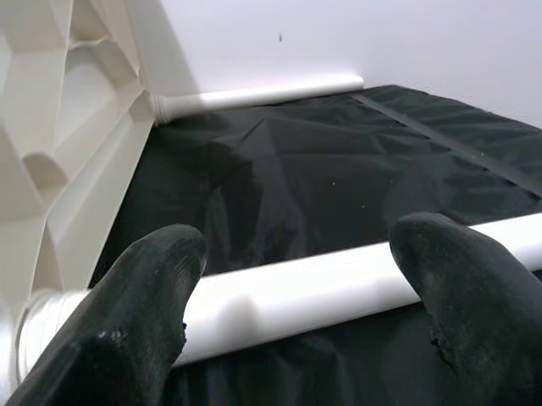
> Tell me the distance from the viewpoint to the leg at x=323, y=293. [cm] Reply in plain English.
The distance between the camera and the leg at x=323, y=293 comes out to 15.6 cm.
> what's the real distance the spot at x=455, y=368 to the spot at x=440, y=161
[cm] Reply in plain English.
The straight-line distance between the spot at x=455, y=368 and the spot at x=440, y=161 is 29.7 cm.
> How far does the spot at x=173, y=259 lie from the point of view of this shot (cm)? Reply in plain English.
The spot at x=173, y=259 appears at a camera distance of 7.9 cm.
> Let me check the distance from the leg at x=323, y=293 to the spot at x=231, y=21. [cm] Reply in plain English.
The leg at x=323, y=293 and the spot at x=231, y=21 sit about 50.1 cm from each other.
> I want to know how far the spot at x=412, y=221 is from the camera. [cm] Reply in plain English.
The camera is separated from the spot at x=412, y=221 by 9.1 cm.
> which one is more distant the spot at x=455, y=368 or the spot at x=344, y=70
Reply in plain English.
Of the spot at x=455, y=368 and the spot at x=344, y=70, the one with the larger depth is the spot at x=344, y=70.
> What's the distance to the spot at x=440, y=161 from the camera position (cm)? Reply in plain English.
The distance between the lens and the spot at x=440, y=161 is 33.1 cm.
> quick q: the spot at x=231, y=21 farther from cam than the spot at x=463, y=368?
Yes.
